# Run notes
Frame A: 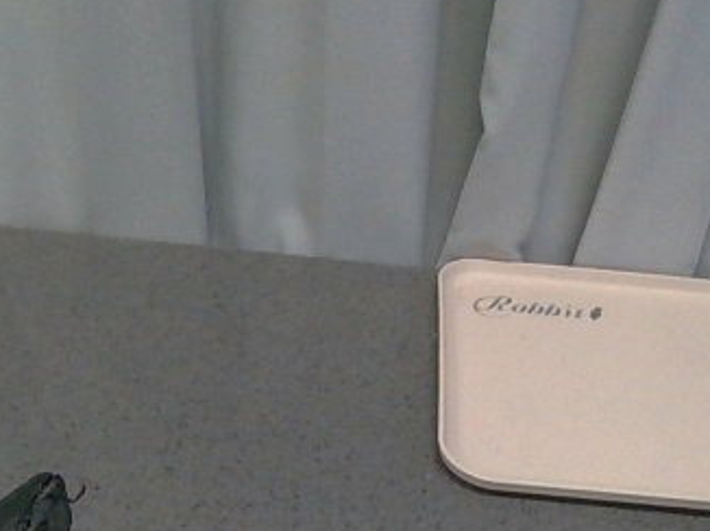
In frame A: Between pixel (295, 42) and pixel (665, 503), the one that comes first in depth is pixel (665, 503).
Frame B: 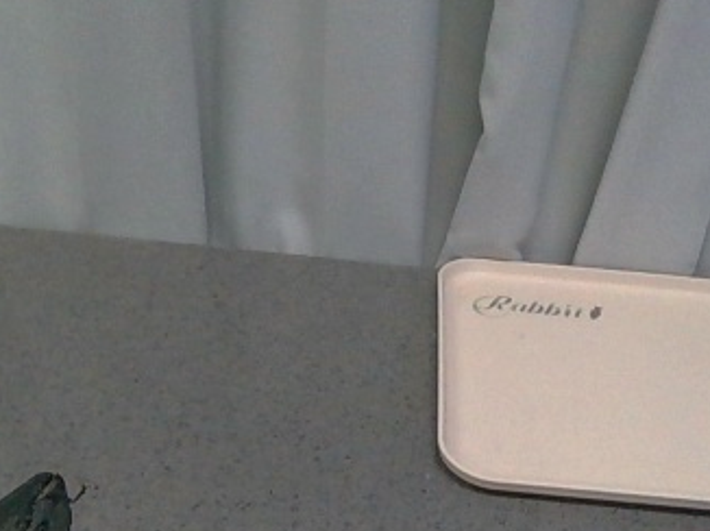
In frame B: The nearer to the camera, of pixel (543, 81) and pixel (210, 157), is pixel (543, 81).
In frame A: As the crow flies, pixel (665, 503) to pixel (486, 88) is thirty-one centimetres.
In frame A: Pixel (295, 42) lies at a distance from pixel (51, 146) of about twenty-two centimetres.
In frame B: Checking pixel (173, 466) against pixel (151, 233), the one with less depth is pixel (173, 466).
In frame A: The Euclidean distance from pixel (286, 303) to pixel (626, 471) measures twenty-eight centimetres.
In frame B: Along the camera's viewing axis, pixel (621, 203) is sixty-seven centimetres out.
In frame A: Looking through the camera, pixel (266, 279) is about seventy-one centimetres away.
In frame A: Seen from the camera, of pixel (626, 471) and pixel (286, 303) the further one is pixel (286, 303).
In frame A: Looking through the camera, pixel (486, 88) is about sixty-three centimetres away.
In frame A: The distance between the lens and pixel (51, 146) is seventy-two centimetres.
